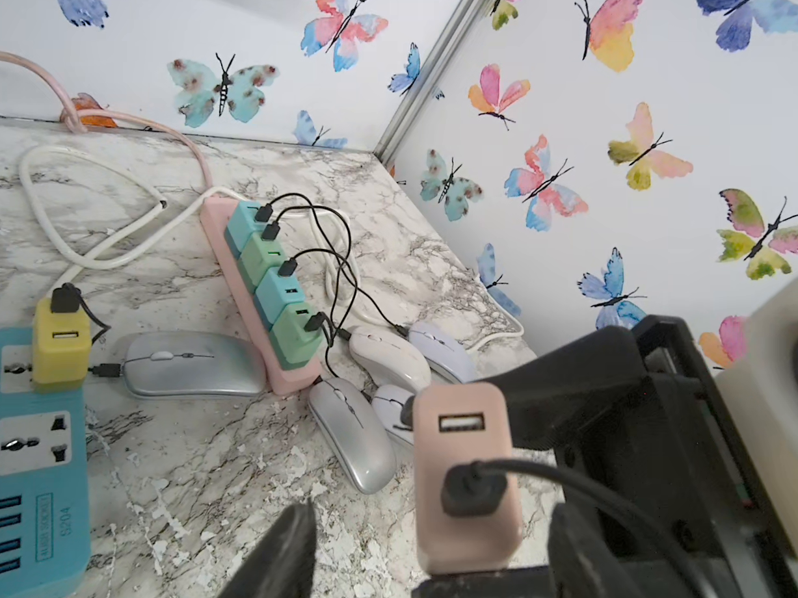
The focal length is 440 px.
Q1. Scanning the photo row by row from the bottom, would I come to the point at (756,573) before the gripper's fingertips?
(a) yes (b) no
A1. (a) yes

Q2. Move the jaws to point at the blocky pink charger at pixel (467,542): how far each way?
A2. 10 millimetres right / 16 millimetres down

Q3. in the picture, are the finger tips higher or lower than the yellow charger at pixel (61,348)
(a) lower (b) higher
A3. (a) lower

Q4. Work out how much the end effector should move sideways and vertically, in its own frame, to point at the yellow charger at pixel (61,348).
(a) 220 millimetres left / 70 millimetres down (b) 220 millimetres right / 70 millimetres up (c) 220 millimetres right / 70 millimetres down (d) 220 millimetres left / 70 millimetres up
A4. (a) 220 millimetres left / 70 millimetres down

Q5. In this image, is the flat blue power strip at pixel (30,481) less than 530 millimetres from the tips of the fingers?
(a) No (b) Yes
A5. (b) Yes

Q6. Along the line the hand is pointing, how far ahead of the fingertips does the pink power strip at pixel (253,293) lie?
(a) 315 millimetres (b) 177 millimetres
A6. (a) 315 millimetres

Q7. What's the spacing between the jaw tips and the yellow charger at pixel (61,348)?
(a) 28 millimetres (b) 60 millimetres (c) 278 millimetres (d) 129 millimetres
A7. (c) 278 millimetres

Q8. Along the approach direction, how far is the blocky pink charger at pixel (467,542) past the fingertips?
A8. 6 millimetres

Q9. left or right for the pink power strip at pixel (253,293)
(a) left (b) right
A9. (a) left

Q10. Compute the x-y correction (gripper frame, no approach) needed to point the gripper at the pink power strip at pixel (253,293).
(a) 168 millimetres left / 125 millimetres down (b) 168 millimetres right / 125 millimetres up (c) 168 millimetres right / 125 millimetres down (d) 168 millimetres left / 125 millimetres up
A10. (a) 168 millimetres left / 125 millimetres down

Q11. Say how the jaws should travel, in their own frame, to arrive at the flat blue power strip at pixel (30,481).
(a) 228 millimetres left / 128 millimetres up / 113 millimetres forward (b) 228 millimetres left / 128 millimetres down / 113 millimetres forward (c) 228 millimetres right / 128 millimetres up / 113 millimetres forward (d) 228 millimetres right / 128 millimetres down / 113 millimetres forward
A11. (b) 228 millimetres left / 128 millimetres down / 113 millimetres forward

